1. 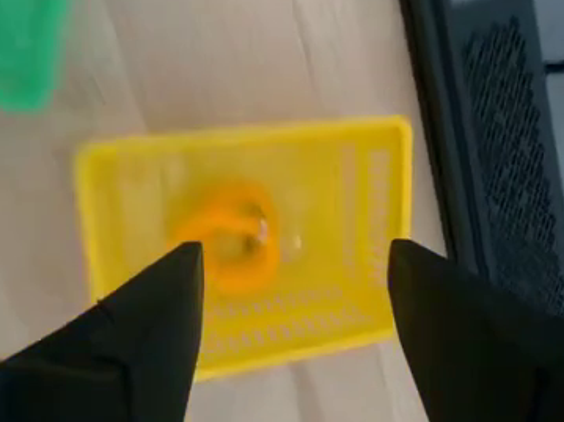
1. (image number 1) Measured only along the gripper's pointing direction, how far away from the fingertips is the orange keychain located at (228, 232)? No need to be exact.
Approx. 0.15 m.
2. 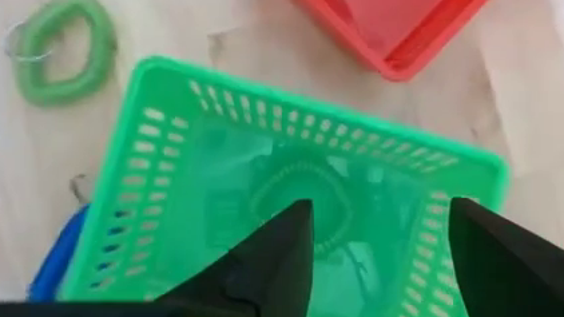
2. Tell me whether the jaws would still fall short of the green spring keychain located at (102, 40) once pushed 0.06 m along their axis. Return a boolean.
True
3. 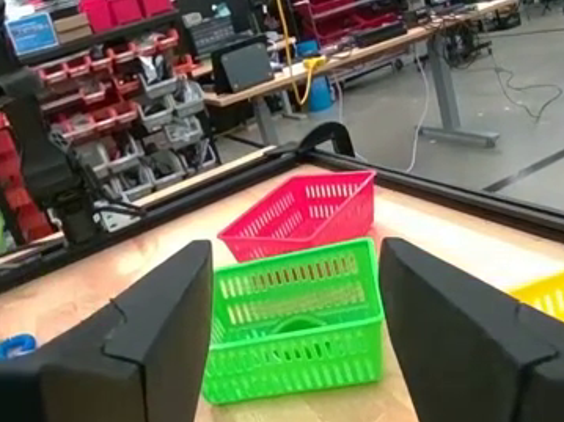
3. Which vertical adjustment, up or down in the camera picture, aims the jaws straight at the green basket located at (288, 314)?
The gripper should go down.
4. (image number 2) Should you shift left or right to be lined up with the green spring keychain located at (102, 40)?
left
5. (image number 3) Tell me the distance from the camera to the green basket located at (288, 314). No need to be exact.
0.43 m or so.
